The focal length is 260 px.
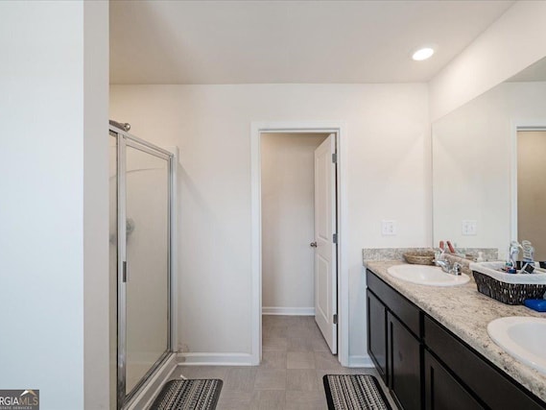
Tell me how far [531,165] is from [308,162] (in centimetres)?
221

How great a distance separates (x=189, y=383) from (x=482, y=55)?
304 centimetres

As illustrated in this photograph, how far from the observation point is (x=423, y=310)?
124 centimetres

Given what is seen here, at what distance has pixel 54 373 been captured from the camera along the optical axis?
1.06 metres

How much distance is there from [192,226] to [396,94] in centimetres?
210

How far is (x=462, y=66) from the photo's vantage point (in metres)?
1.72

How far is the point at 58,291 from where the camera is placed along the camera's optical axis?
105 cm

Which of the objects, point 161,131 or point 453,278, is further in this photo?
point 161,131

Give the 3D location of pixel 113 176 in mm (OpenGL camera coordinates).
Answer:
(-922, 168, -1547)

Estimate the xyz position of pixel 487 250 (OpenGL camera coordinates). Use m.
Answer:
(1.34, -0.28, -1.53)

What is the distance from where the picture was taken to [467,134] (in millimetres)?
1704

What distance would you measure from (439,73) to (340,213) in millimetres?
1357

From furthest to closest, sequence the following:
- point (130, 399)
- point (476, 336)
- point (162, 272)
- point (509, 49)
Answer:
point (162, 272), point (130, 399), point (509, 49), point (476, 336)

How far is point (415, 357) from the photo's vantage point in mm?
1315

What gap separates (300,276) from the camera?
324 centimetres

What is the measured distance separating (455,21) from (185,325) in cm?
290

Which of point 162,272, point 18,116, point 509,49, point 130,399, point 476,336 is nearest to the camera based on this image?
point 476,336

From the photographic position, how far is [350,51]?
174 centimetres

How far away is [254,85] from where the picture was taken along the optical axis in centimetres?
225

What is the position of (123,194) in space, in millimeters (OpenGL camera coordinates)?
(-899, 64, -1602)

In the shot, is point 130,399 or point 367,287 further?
point 367,287

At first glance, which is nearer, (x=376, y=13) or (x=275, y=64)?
(x=376, y=13)

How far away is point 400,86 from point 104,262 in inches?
96.2
